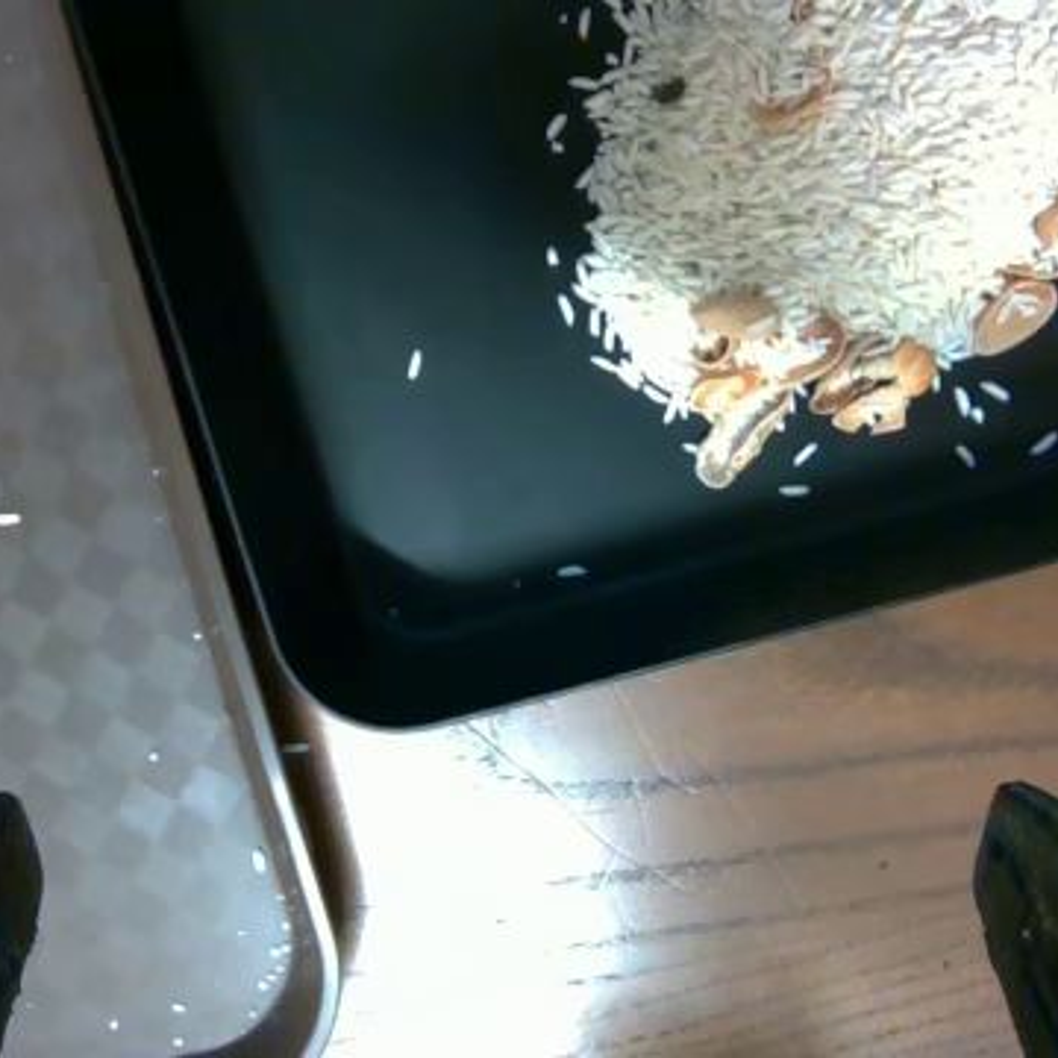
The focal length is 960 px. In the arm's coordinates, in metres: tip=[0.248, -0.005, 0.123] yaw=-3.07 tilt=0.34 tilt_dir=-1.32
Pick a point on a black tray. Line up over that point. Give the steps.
Black tray: pixel (351, 189)
Spot straight below the gripper: (524, 620)
Offset right in the picture ≈ -0.041 m
Offset up in the picture ≈ 0.099 m
Picture right, in the arm's axes = (cos(yaw), sin(yaw)) = (cos(-3.07), sin(-3.07)) = (-0.997, -0.072)
Picture up, in the arm's axes = (-sin(yaw), cos(yaw)) = (0.072, -0.997)
Move = offset right × picture right + offset up × picture up = -0.041 × (-0.997, -0.072) + 0.099 × (0.072, -0.997) = (0.048, -0.096) m
New position = tip + move = (0.248, -0.005) + (0.048, -0.096) = (0.296, -0.101) m
Length of the move = √(0.048² + (-0.096)²) = 0.107 m
Already lined up (within 0.02 m)? 0.107 ≥ 0.02, so no
